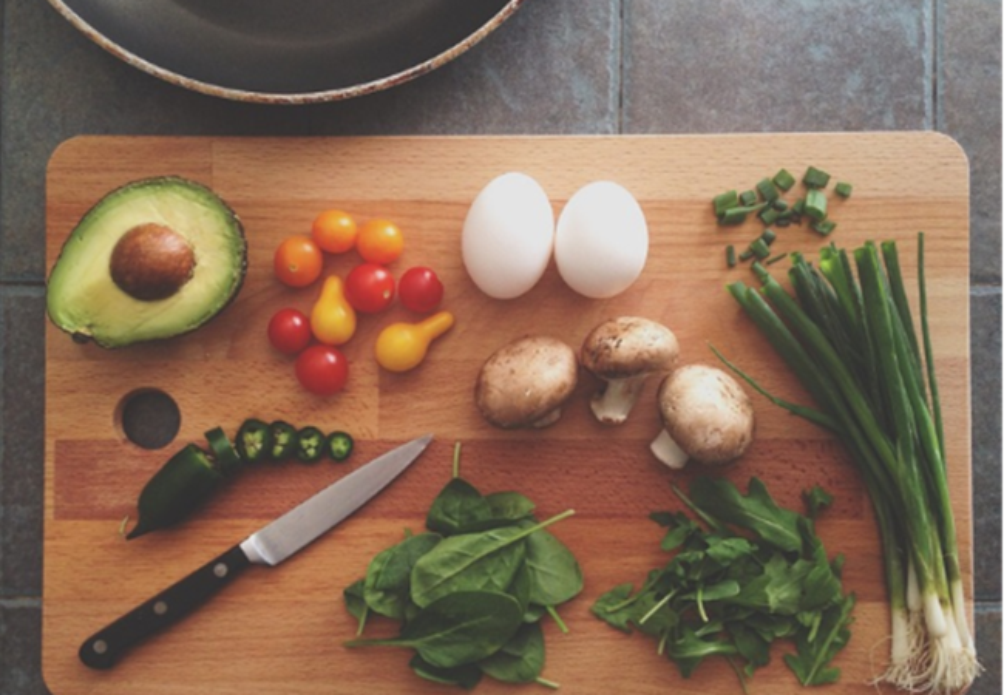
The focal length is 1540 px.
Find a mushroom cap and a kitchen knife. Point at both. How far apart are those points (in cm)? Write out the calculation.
Mushroom cap: at (525, 380), depth ≈ 69.2 cm
Kitchen knife: at (252, 552), depth ≈ 71.9 cm
Gap in the image plane ≈ 15.1 cm
Depth gap = 71.9 − 69.2 = 2.7 cm
Total distance = √(gap in the image plane² + depth gap²) = √(15.1² + 2.7²) = 15.3 cm
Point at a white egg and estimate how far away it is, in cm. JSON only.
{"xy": [508, 235], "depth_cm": 68.6}
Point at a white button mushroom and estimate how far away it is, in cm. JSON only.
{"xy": [626, 362], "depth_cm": 68.7}
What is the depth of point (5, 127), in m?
0.758
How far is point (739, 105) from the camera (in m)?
0.754
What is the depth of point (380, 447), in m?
0.729
